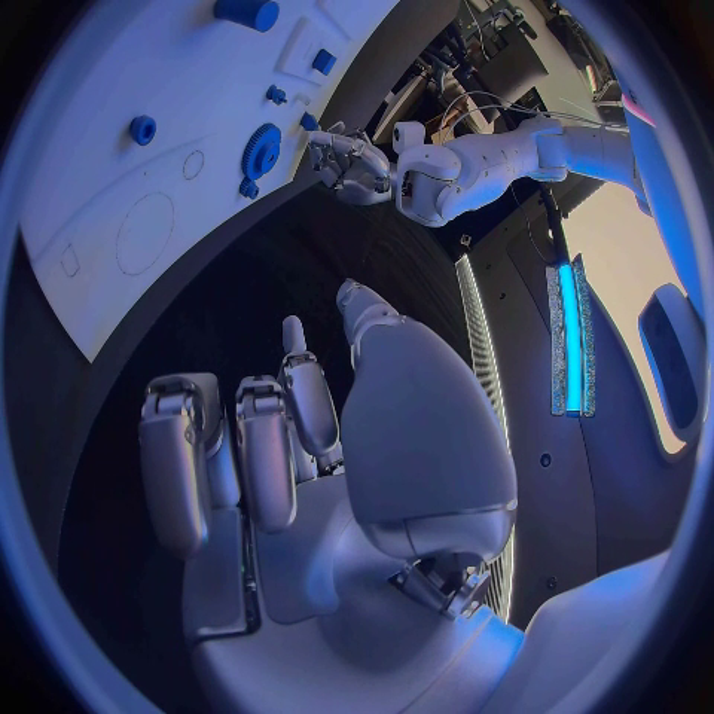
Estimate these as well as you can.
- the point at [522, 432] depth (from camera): 1050 mm
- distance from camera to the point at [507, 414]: 1199 mm
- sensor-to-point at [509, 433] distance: 1117 mm
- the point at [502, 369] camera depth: 1392 mm
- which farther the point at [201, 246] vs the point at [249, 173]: The point at [201, 246]
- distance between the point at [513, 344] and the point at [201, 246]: 1972 mm
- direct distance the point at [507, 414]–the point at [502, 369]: 333 mm
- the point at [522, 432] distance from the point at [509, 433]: 99 mm
